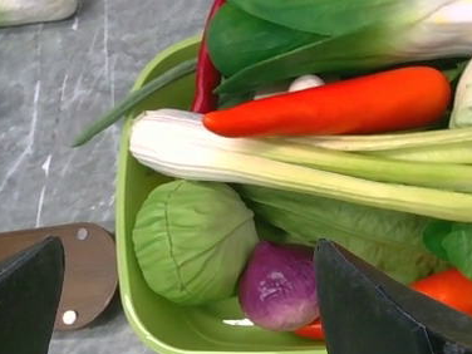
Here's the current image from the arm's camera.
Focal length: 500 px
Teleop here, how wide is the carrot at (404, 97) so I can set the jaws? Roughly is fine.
Best guess: 0.03 meters.
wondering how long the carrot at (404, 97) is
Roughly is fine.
Looks like 0.16 meters.
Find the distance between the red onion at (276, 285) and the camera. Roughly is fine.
It's about 0.34 meters away.
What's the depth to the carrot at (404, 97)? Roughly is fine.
Somewhere near 0.34 meters.
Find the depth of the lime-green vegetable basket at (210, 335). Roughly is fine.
0.39 meters or so.
